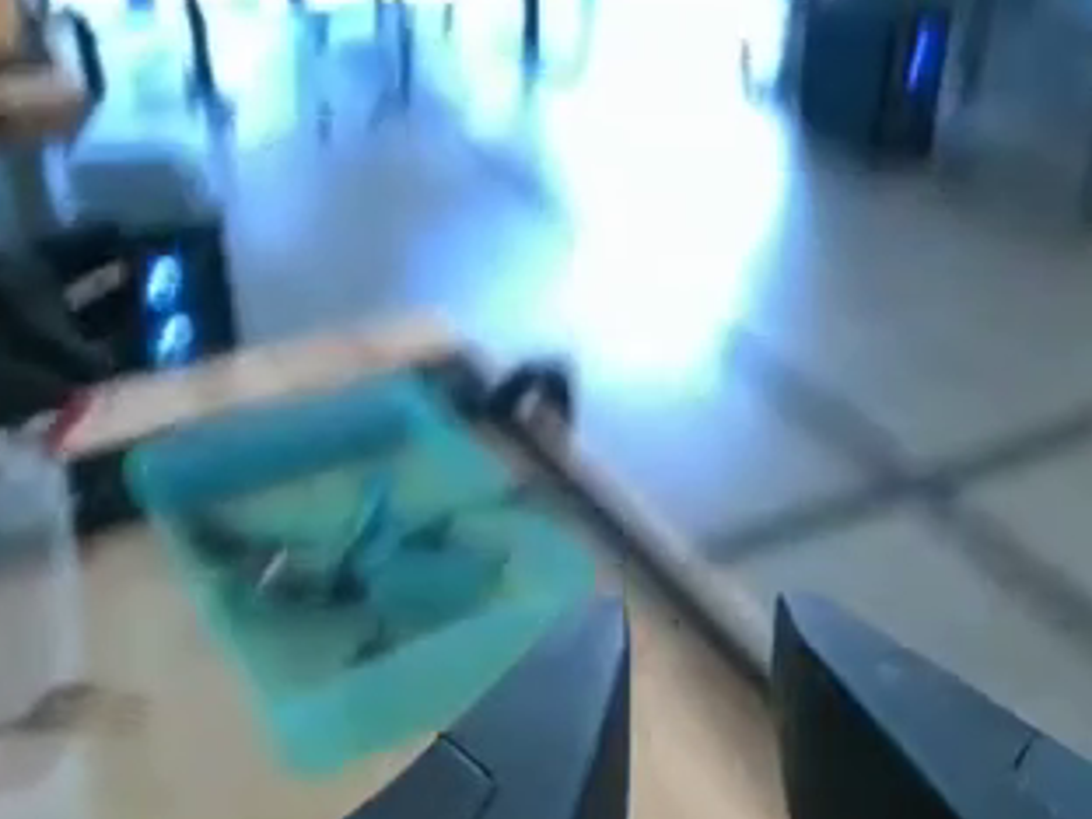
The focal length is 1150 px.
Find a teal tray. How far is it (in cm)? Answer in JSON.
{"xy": [267, 467], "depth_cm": 75.1}
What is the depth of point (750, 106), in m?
4.24
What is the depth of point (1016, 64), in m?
3.66
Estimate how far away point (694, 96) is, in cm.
433.7
